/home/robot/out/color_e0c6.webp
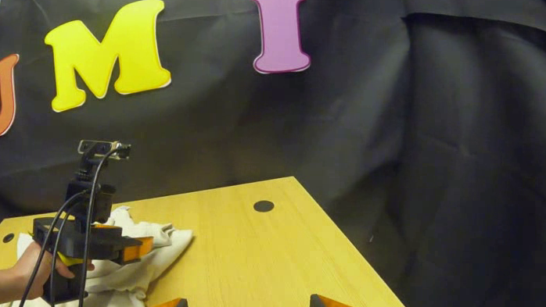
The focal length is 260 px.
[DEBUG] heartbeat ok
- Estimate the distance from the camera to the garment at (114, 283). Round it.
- 32 centimetres
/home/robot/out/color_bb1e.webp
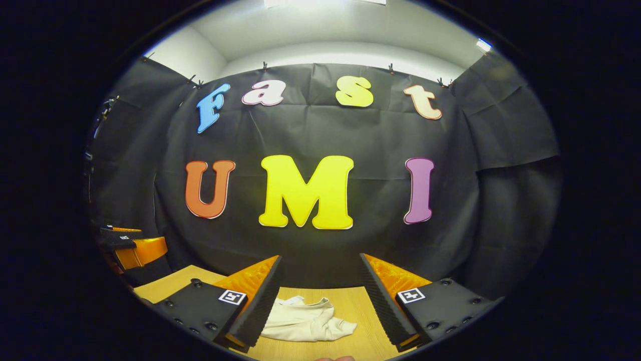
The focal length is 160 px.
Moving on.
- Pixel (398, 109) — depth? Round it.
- 70 centimetres
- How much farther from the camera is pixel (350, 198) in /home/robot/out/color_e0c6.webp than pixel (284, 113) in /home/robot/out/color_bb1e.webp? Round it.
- 18 centimetres
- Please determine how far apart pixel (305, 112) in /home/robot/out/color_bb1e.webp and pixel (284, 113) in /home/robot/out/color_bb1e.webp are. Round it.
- 10 centimetres
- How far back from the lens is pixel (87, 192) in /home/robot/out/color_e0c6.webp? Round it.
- 24 centimetres
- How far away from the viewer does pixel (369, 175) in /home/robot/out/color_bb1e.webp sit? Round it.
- 62 centimetres
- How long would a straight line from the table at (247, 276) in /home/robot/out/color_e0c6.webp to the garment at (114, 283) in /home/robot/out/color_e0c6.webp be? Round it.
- 25 centimetres
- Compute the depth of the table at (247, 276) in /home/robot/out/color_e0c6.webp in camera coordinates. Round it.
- 41 centimetres
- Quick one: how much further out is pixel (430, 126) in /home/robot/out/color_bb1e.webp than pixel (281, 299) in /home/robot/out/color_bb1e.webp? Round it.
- 18 centimetres
